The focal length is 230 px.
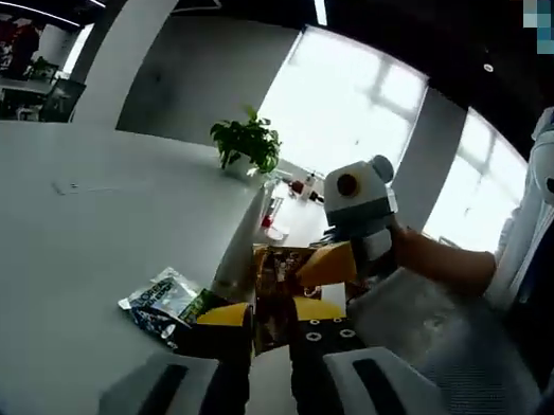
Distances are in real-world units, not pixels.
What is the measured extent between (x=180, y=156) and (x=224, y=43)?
2.51m

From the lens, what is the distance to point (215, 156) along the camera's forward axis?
1423mm

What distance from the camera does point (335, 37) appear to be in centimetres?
221.0

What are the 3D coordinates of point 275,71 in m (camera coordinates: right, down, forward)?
(-0.001, -1.677, 2.408)

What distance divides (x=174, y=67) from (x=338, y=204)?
138.66 inches

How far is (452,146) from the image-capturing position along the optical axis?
2.06m

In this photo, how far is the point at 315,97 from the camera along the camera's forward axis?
2406mm

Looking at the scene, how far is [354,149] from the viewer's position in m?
2.41

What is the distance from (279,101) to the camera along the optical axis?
249.9 centimetres

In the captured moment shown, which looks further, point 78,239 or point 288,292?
point 78,239

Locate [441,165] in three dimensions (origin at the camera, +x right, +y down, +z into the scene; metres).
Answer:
(1.988, -0.471, 2.138)

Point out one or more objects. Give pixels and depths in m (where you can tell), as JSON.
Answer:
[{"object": "green potted plant", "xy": [242, 140], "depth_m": 1.044}, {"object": "crinkled gold foil sachet", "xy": [273, 284], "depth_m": 0.129}, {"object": "white bench", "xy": [20, 218]}]

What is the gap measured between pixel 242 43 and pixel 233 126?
229.3cm

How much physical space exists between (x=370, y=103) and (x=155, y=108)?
296.5 cm

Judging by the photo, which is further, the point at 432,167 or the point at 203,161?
the point at 432,167

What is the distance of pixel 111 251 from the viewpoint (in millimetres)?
261

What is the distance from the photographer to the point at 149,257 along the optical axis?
30.1 centimetres

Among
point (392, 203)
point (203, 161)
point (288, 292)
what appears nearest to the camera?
point (288, 292)
